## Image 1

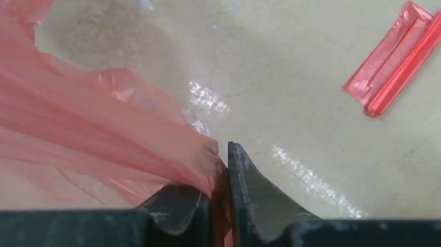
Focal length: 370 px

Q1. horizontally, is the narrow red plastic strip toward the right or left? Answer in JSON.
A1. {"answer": "right"}

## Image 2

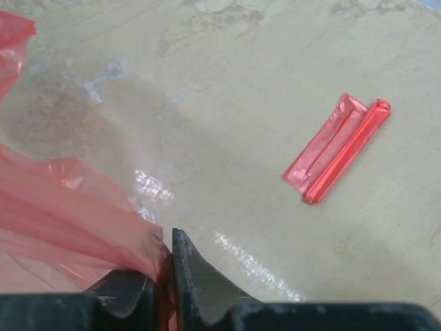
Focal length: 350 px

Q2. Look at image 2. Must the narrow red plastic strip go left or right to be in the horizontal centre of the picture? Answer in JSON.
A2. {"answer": "left"}

